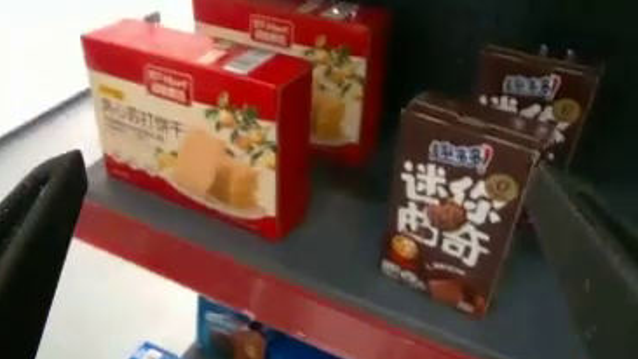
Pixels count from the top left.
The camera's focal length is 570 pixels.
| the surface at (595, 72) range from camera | 45.5 centimeters |
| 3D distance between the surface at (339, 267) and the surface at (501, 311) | 12.8 centimeters |
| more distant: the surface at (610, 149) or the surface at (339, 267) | the surface at (610, 149) |
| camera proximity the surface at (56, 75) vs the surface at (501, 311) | the surface at (501, 311) |
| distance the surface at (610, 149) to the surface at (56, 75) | 220.1 centimeters |
